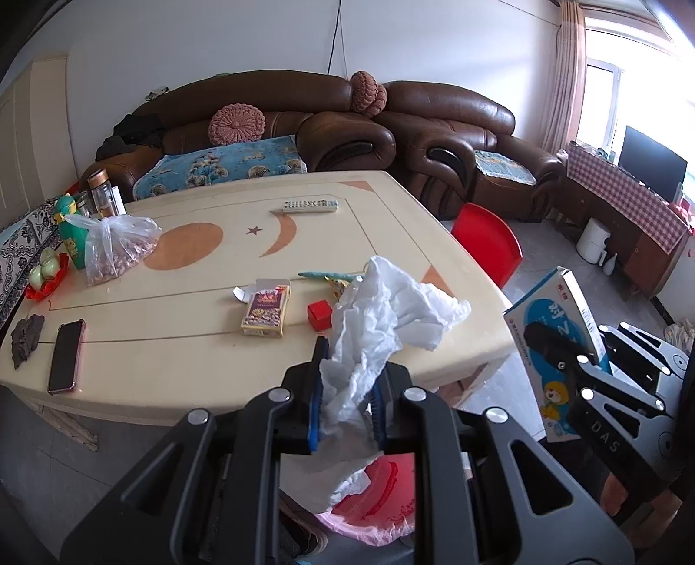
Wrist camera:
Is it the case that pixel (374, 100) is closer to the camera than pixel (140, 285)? No.
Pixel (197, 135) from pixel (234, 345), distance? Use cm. 168cm.
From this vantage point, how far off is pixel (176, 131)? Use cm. 135cm.
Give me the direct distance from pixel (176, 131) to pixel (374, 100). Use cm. 142cm.
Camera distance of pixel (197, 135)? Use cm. 137cm.
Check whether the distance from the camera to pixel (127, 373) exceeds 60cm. No.
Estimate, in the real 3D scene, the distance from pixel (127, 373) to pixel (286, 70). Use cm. 199cm.
